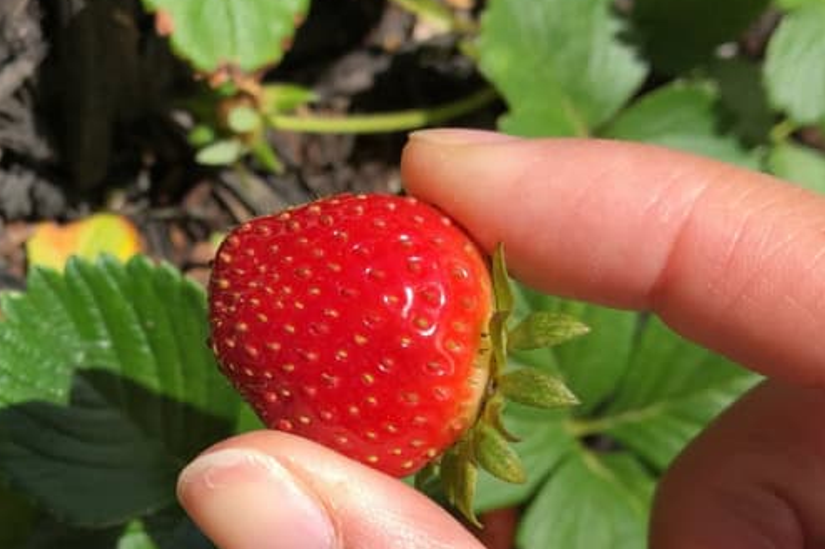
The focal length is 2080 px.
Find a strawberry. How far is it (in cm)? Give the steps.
Location: (376, 337)
Endpoints: (219, 251), (573, 401)
Size in the image = sqrt((573 - 219)**2 + (401 - 251)**2) = 384 px
Physical size ~ 3.8 cm
Distance = focal length * physical size / size in the image = 2080 * 3.8 / 384 = 20.6 cm
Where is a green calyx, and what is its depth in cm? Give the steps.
Location: (505, 391)
Endpoints: (465, 518), (501, 251)
Size in the image = sqrt((501 - 465)**2 + (518 - 251)**2) = 269 px
Physical size ~ 2.7 cm
Distance = focal length * physical size / size in the image = 2080 * 2.7 / 269 = 20.9 cm
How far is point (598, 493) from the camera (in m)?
0.28
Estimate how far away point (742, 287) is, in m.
0.23
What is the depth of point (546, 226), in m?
0.24
